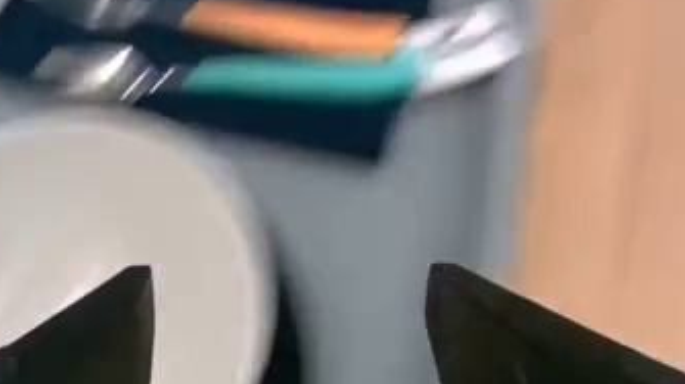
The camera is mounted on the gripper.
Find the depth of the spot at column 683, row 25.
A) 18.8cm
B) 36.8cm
B
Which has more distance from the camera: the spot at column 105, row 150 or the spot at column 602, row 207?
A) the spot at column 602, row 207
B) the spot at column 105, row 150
A
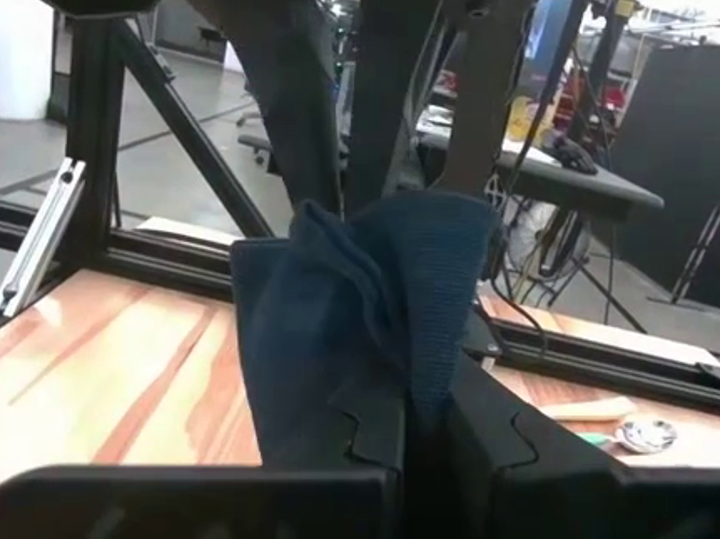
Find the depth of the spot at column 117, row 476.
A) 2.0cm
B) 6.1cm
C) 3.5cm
C
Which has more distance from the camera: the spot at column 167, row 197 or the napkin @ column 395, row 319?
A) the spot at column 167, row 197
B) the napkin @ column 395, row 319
A
